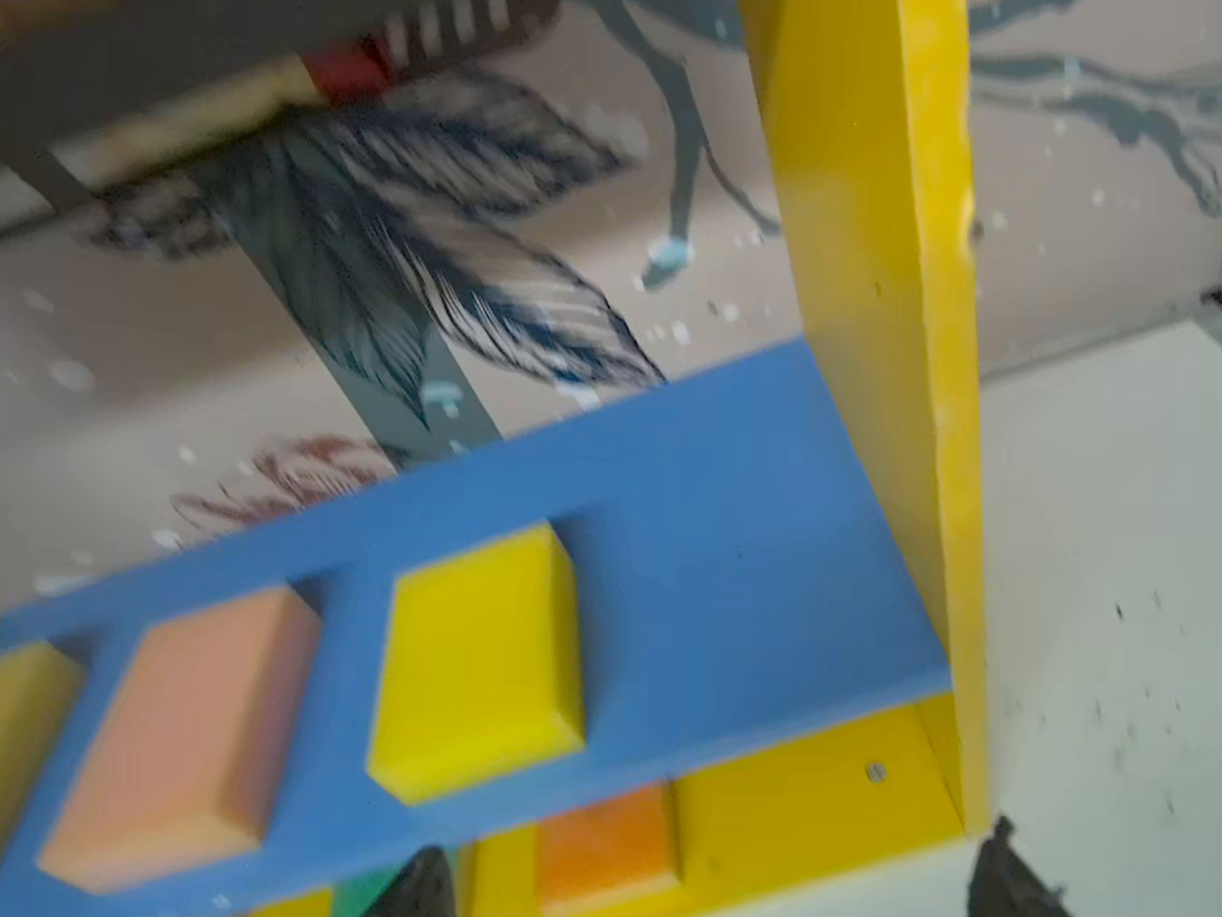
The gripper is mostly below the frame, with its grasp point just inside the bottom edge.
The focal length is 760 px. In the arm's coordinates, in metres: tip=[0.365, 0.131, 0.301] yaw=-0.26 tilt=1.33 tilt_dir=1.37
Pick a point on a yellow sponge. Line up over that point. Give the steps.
Yellow sponge: pixel (480, 674)
Going straight down, the gripper lands: below the image
Offset right in the image ≈ -0.112 m
Offset up in the image ≈ 0.117 m
Image right, in the arm's axes = (cos(yaw), sin(yaw)) = (cos(-0.26), sin(-0.26)) = (0.966, -0.257)
Image up, in the arm's axes = (-sin(yaw), cos(yaw)) = (0.257, 0.966)
Move = offset right · image right + offset up · image up = -0.112 · (0.966, -0.257) + 0.117 · (0.257, 0.966) = (-0.078, 0.142) m
Target = tip + move = (0.365, 0.131) + (-0.078, 0.142) = (0.287, 0.273) m
Distance to move = √((-0.078)² + 0.142²) = 0.162 m
Lined up before the move (within 0.02 m)? 0.162 ≥ 0.02, so no
